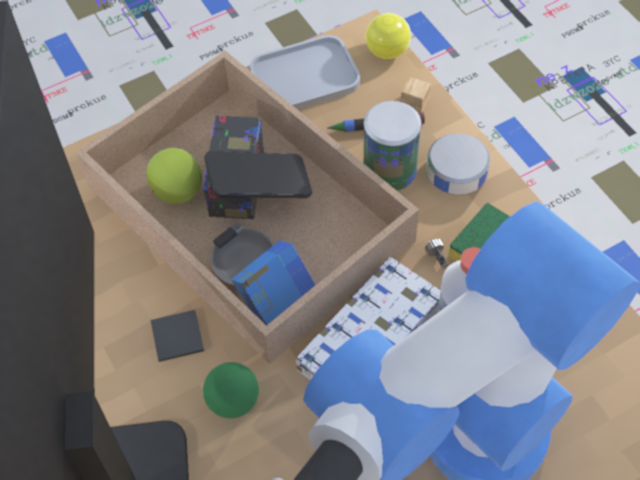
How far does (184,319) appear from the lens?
51.75 inches

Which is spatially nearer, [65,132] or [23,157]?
[23,157]

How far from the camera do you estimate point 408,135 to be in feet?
4.382

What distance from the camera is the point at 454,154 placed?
1411 millimetres

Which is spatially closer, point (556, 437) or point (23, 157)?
point (23, 157)

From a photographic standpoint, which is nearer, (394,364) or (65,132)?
(394,364)

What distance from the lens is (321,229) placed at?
1.388m

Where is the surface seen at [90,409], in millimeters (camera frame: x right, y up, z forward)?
(-211, -156, 955)

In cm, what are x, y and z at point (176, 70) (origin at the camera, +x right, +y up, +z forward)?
(-32.8, 38.7, 237.3)

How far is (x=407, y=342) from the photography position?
1.029 metres

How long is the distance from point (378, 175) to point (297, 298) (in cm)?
21.3

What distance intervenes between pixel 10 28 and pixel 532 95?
1587mm

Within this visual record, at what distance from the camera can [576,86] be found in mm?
2321

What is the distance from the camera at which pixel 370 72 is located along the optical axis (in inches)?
60.67

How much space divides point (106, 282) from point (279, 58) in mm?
442

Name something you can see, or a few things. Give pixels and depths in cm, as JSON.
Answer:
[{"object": "tray", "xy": [308, 71], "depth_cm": 154.1}, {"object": "can", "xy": [457, 164], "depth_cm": 140.2}]

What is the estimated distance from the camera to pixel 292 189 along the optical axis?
1.356 metres

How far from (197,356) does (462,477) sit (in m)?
0.358
